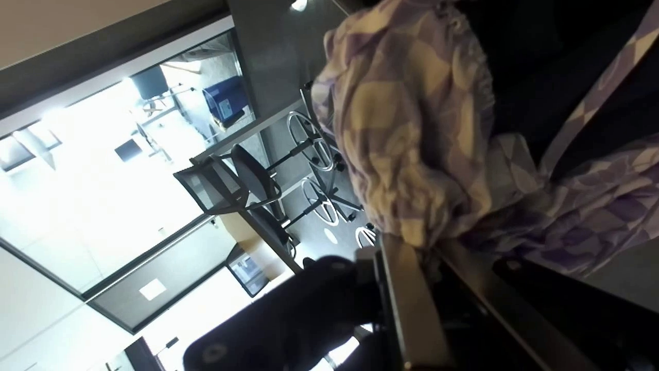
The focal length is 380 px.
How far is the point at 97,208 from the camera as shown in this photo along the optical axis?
338.7 centimetres

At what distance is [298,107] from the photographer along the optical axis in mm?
2666

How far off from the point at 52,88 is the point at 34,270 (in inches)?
60.56

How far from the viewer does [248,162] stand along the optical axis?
2.296 meters

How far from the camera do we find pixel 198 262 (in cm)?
426.7

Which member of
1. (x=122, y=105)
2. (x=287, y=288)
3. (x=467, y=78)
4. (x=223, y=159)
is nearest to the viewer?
(x=287, y=288)

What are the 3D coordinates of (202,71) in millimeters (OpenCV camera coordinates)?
(-1265, -1137, 3699)

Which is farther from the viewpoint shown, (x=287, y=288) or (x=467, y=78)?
(x=467, y=78)

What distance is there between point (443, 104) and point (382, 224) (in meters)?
0.050

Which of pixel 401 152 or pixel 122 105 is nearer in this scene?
pixel 401 152

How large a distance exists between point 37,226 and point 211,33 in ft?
6.970

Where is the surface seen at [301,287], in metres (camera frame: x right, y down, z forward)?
(-0.008, 0.028, 0.106)

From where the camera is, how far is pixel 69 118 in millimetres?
3084

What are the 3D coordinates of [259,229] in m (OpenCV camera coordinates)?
(-0.429, 0.250, 2.249)

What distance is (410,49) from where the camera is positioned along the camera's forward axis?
140 mm

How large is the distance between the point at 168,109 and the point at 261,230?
2173 mm

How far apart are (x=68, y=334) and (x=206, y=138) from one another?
2.254 meters

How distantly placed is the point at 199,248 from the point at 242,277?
120.6cm

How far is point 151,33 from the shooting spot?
2.722 metres

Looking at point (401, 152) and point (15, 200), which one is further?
point (15, 200)

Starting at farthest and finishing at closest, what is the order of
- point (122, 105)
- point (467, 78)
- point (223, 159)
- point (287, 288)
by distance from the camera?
point (122, 105) → point (223, 159) → point (467, 78) → point (287, 288)

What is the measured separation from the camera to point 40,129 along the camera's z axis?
2.964 meters

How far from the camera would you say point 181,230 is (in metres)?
3.941
